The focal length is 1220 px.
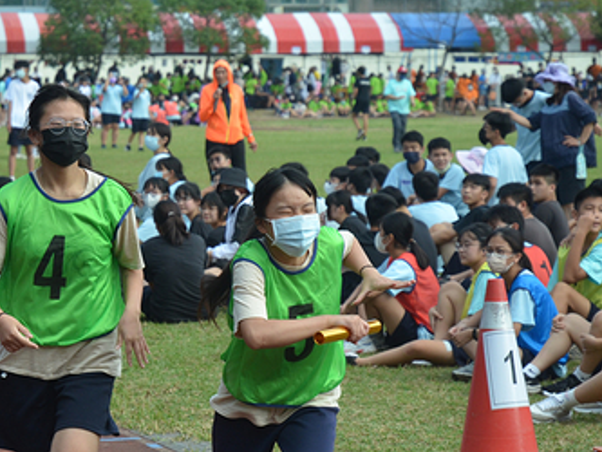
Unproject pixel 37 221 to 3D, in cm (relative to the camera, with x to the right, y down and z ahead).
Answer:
(-96, -2, 442)

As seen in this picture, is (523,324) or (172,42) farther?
(172,42)

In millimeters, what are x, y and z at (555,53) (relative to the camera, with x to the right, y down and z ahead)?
(14217, -9635, 69516)

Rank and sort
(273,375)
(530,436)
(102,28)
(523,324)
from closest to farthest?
(273,375) → (530,436) → (523,324) → (102,28)

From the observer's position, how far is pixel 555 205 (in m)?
11.4

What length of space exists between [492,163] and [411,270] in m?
3.95

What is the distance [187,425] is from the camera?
742cm

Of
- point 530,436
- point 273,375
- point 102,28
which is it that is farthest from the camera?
point 102,28

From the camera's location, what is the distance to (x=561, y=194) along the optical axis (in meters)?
13.5

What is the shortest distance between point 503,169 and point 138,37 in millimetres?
52454

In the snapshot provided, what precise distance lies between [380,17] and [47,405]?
6929 centimetres

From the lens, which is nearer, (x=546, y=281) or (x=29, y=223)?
(x=29, y=223)

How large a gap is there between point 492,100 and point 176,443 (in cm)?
5081

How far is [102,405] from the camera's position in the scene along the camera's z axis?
4366 millimetres

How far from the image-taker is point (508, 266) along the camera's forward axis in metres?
8.20

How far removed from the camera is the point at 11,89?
79.8 feet

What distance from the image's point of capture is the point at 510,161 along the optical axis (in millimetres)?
12678

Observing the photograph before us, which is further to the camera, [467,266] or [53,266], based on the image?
[467,266]

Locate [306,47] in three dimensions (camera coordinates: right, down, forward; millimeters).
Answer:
(286, -9933, 68604)

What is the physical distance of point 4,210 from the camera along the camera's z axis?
444cm

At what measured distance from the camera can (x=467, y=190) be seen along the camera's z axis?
11261 mm

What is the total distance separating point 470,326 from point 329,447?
4.04m

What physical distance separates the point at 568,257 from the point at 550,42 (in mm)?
57467
